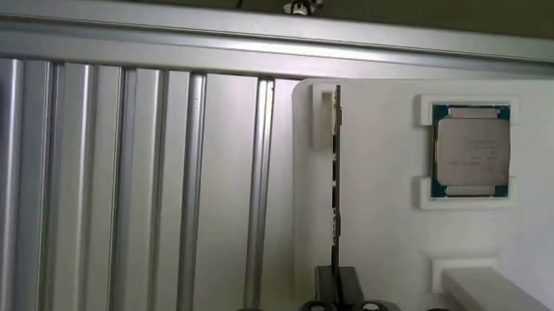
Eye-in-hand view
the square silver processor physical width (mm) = 42
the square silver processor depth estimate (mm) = 209
